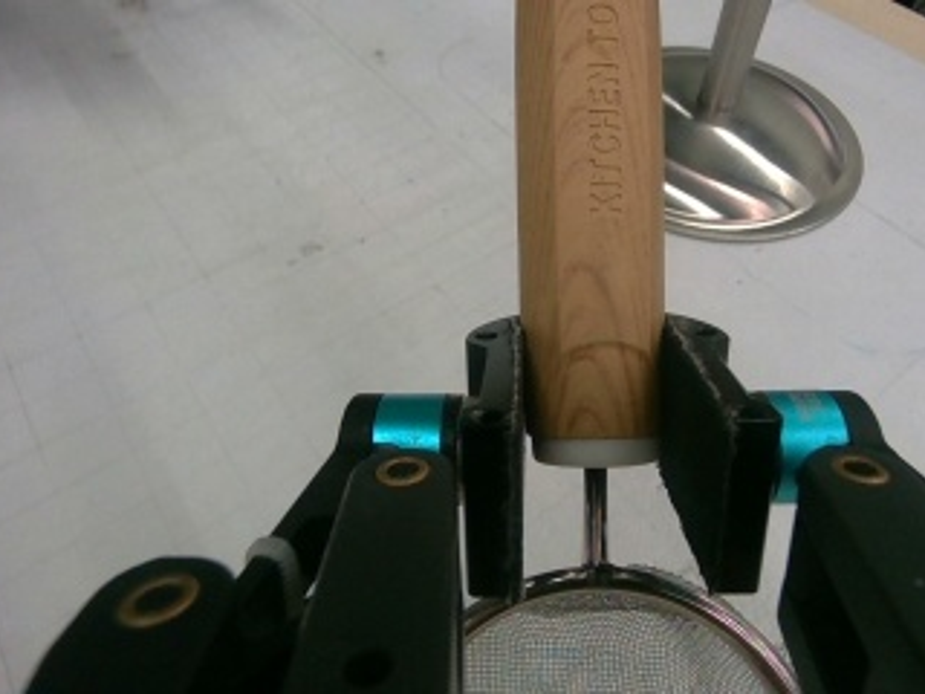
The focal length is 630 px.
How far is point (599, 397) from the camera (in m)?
0.096
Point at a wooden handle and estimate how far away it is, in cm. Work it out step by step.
Position in the image: (588, 39)
Edges: (518, 232), (660, 232)
Size in pixels = 660 - 518 = 142 px
Real size ≈ 2.2 cm
Depth = focal length · real size / size in pixels = 630 · 2.2 / 142 = 9.8 cm
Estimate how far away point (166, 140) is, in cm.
29.5
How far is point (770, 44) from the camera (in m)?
0.356
